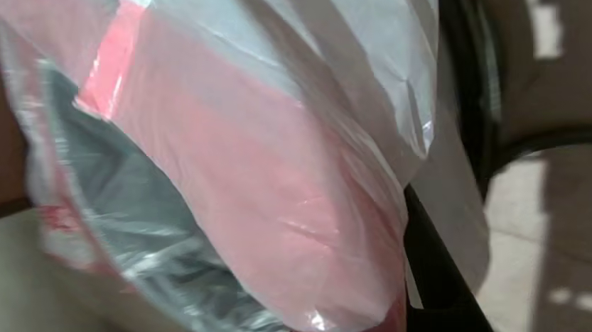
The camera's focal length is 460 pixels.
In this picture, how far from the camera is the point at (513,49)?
About 38.4 centimetres.
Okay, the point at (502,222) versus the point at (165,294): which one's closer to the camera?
The point at (165,294).
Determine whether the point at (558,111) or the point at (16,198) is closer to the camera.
The point at (558,111).
